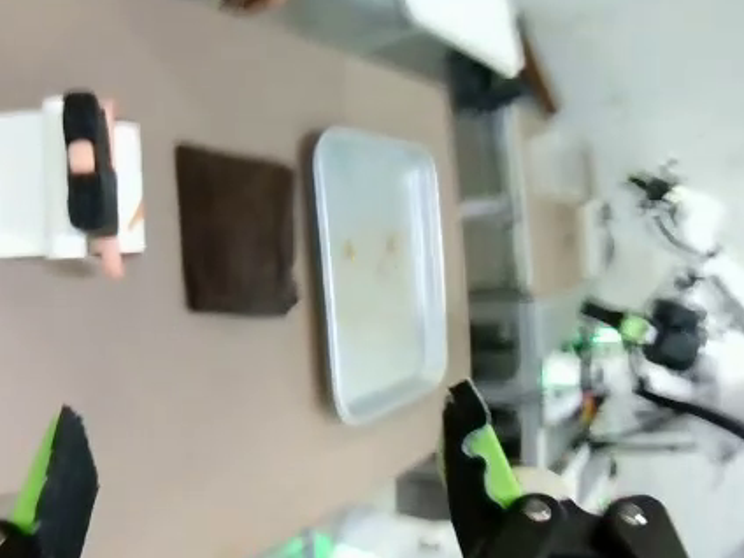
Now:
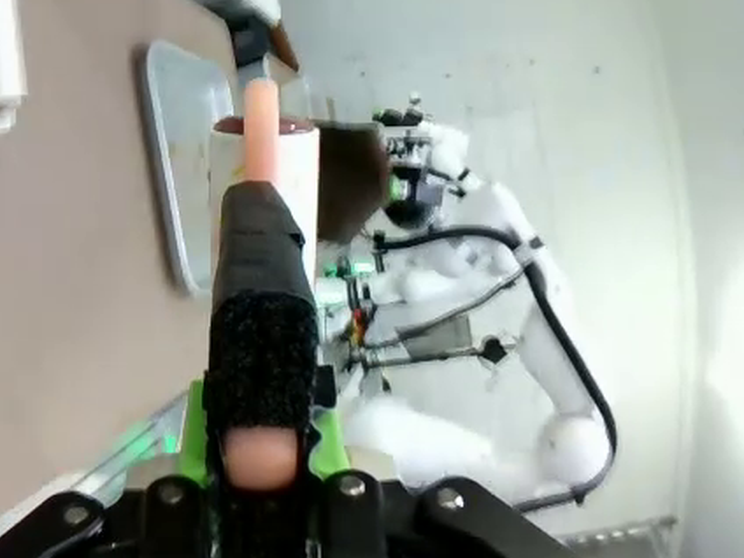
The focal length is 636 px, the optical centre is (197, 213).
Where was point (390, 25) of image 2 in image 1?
[648, 64]
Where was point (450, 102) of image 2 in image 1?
[707, 154]
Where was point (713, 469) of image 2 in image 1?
out of view
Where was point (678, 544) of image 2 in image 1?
out of view
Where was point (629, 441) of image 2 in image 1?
out of view
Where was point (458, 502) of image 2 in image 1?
on the gripper
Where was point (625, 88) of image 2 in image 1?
out of view
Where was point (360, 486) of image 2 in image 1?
on the gripper
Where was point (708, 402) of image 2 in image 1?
out of view
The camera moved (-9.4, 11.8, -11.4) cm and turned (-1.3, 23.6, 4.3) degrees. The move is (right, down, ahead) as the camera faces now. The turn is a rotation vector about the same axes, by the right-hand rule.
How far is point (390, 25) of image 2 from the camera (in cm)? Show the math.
Match in image 1: (648, 64)
Lens distortion: too large to triangulate
Depth by eye ≈ 350.4 cm
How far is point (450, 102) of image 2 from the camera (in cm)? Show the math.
Match in image 1: (707, 154)
Lens distortion: too large to triangulate
Depth by eye ≈ 342.8 cm
